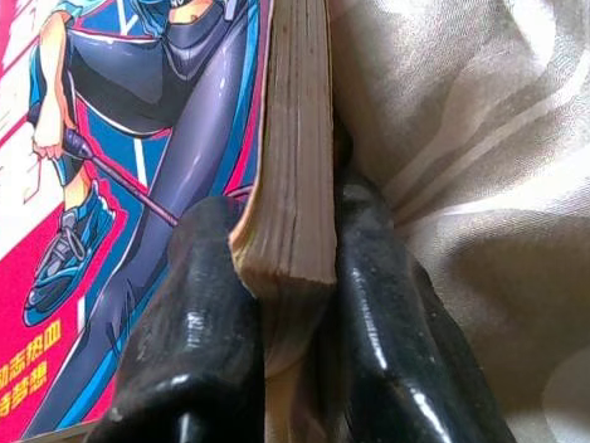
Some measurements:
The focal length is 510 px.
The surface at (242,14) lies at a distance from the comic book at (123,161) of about 5 centimetres.
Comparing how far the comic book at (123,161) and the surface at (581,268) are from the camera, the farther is the comic book at (123,161).
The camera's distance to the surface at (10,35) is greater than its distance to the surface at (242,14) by 7 centimetres.
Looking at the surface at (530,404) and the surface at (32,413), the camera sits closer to the surface at (530,404).
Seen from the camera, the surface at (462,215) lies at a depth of 9 centimetres.
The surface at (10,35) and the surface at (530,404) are 20 centimetres apart.
